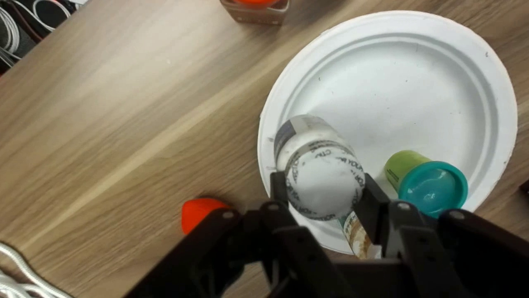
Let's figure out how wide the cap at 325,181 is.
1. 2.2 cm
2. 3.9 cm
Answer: 2
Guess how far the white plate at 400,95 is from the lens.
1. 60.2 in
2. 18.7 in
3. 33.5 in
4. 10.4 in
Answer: 4
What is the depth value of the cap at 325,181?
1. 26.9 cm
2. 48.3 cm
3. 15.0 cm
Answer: 3
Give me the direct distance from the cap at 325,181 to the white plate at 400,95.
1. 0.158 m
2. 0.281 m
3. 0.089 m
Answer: 1
